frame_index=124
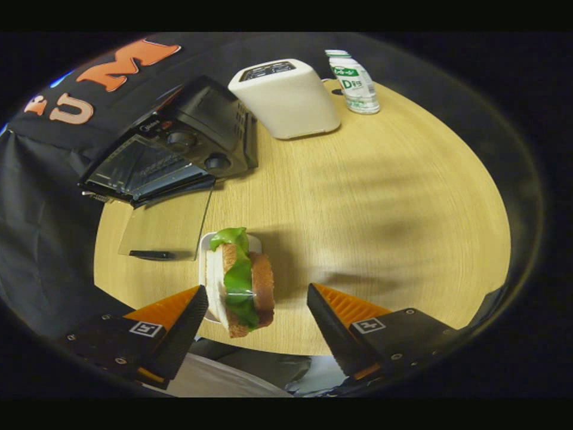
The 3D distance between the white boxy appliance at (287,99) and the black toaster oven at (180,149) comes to 0.167 m.
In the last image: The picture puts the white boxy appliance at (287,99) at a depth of 0.231 m.
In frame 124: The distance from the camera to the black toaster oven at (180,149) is 0.210 m.
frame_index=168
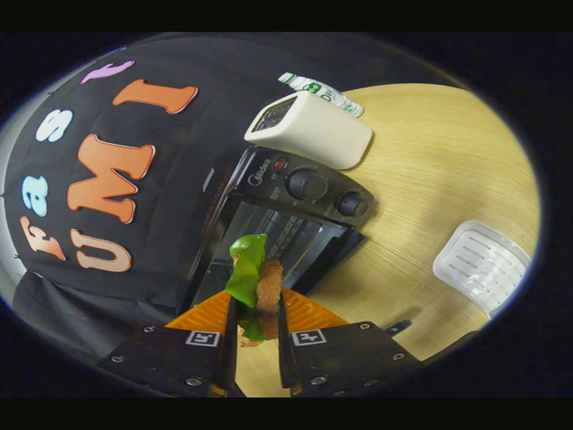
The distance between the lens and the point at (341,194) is 0.225 m.
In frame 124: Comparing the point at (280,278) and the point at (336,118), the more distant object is the point at (336,118).
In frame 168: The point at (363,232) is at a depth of 0.252 m.
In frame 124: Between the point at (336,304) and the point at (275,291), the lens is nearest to the point at (336,304).
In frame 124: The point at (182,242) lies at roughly 0.321 m from the camera.
